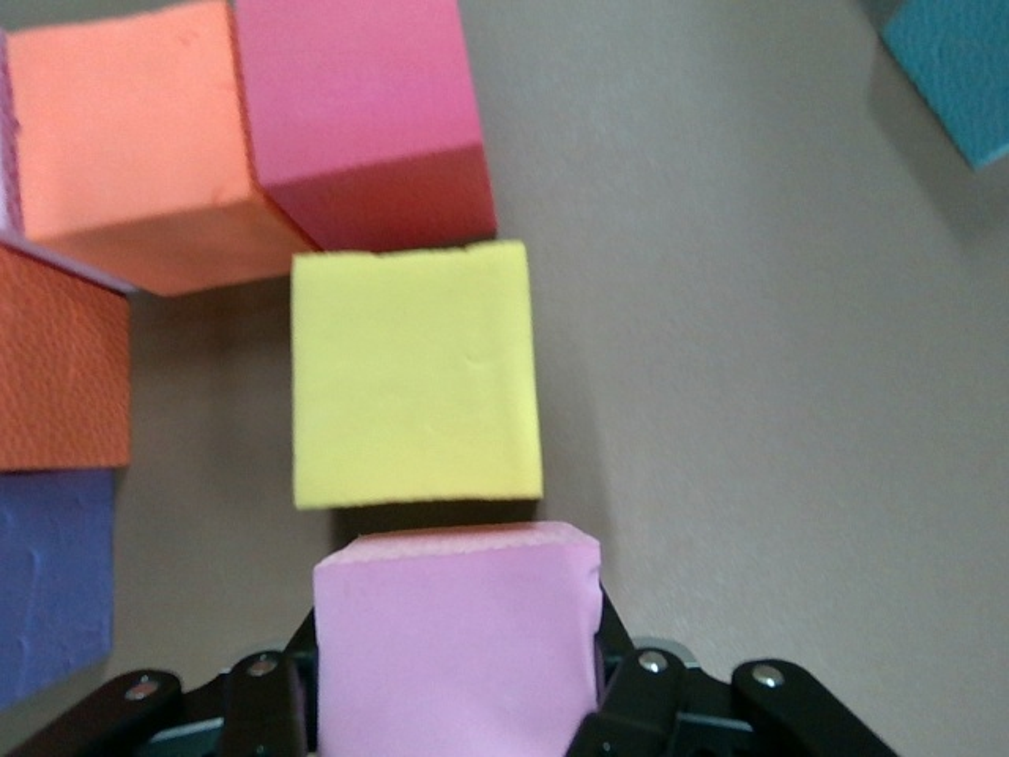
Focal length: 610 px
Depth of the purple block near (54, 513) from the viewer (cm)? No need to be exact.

about 18 cm

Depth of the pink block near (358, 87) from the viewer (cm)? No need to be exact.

about 16 cm

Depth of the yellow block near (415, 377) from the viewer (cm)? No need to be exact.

about 15 cm

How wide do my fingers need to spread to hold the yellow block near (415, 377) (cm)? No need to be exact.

about 6 cm

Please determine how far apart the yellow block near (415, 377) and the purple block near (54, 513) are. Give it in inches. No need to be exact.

about 5 in

